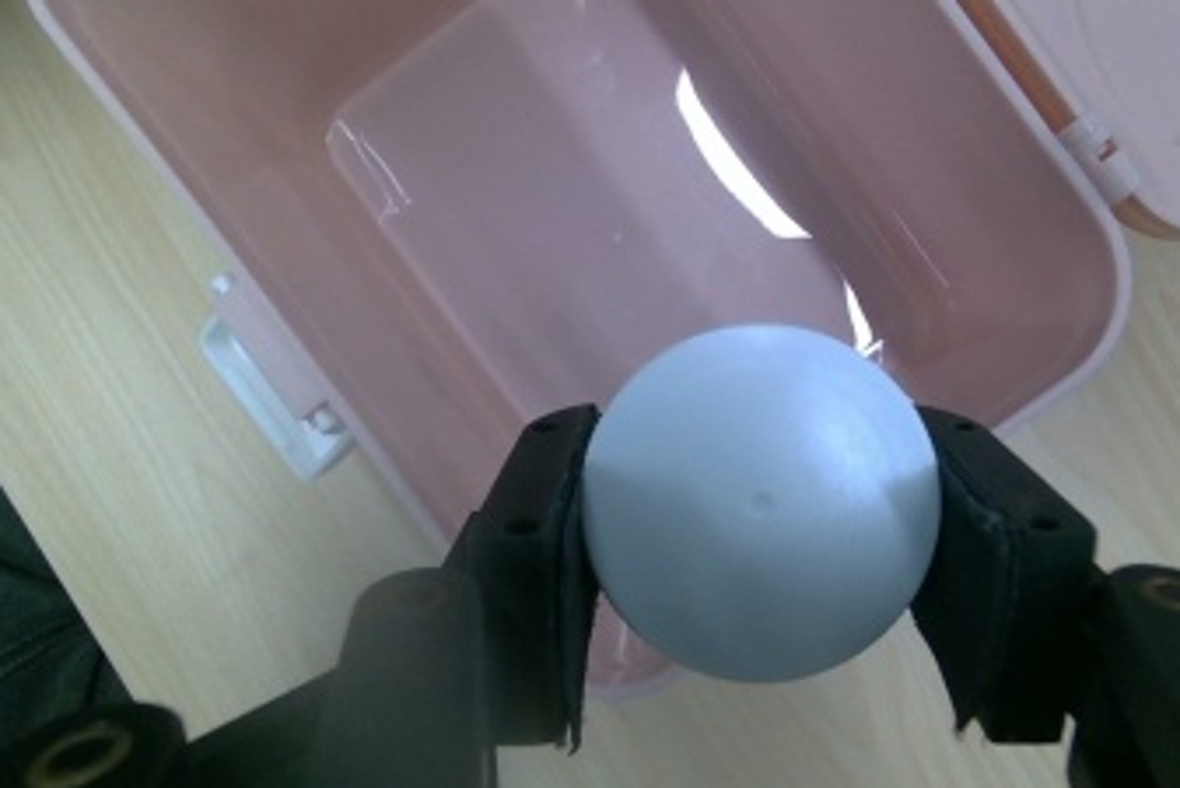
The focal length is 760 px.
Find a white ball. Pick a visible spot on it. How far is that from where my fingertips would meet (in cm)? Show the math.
Where the fingertips would meet: at (738, 463), depth ≈ 11.2 cm
White ball: at (758, 485), depth ≈ 8.2 cm
Forward = object depth − fingertip depth = 8.2 − 11.2 = -3.0 cm
Right of the fingertips ≈ 0.0 cm
Down from the fingertips ≈ 0.1 cm
Distance = √(forward² + right² + down²) = √((-3.0)² + 0.0² + 0.1²) = 3.0 cm
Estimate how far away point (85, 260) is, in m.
0.289
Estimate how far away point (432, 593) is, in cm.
6.9
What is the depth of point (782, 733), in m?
0.297
